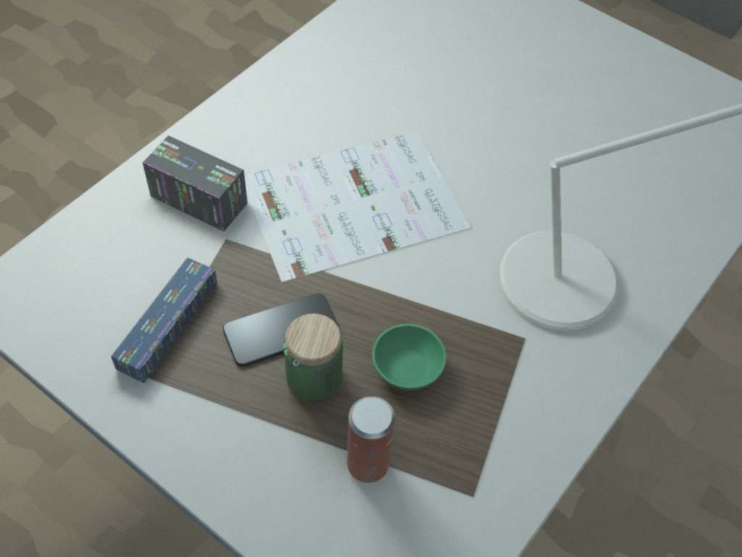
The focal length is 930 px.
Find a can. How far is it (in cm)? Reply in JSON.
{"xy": [369, 439], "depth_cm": 104.3}
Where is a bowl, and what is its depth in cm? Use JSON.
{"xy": [409, 356], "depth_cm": 125.1}
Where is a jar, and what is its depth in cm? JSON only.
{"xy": [313, 357], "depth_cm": 112.8}
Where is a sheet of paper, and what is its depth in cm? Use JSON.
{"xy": [352, 204], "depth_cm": 140.5}
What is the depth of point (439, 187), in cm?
143.1
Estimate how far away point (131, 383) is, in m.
1.219
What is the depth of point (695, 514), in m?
1.781
